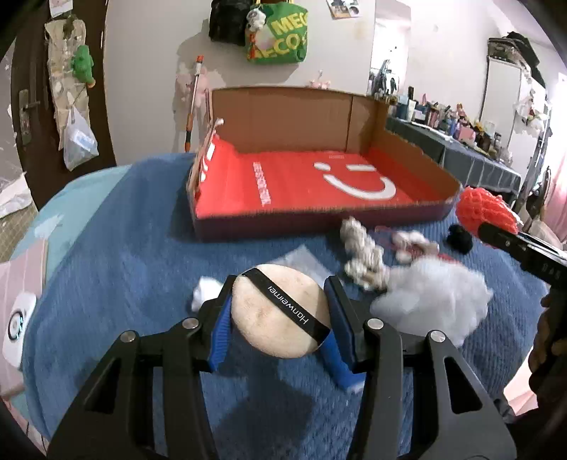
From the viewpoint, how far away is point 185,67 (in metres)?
0.933

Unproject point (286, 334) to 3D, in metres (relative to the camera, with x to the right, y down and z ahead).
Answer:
(0.002, 0.051, 0.093)

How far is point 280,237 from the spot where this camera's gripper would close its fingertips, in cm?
10.4

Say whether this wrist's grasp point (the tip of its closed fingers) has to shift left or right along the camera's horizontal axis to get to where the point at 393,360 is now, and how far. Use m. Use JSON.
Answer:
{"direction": "right", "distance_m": 0.035}

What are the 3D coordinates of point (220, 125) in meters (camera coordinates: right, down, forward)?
(-0.115, -0.192, 0.373)

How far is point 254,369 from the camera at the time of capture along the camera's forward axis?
12.4 cm

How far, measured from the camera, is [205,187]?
0.247m

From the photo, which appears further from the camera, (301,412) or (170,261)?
(170,261)

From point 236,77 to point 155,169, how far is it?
100.3cm

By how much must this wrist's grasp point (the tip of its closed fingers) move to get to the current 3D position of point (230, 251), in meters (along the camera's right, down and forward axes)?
(-0.051, -0.010, 0.081)

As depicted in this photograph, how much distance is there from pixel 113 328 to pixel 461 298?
256 mm

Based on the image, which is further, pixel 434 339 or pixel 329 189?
pixel 329 189

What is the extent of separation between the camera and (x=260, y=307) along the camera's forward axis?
3.99 inches

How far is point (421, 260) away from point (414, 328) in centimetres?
5.4

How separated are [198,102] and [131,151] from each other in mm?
624

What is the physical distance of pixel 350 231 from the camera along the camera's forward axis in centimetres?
20.7

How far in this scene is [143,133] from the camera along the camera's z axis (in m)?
1.135

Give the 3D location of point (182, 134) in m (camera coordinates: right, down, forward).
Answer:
(-0.627, -0.581, 1.197)

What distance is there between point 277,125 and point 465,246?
38.5 centimetres

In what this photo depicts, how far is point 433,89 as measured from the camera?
1.110m

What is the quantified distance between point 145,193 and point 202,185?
0.127 metres

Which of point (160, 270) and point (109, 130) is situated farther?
point (109, 130)

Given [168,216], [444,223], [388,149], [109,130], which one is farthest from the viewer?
[109,130]

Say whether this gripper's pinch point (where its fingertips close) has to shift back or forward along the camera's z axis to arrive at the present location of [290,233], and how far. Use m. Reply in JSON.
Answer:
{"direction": "forward", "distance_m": 0.098}

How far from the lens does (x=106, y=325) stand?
0.127 meters

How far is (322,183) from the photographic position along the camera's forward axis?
328mm

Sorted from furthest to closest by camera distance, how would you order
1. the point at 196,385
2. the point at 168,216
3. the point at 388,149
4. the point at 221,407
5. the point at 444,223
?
the point at 388,149 → the point at 444,223 → the point at 168,216 → the point at 221,407 → the point at 196,385
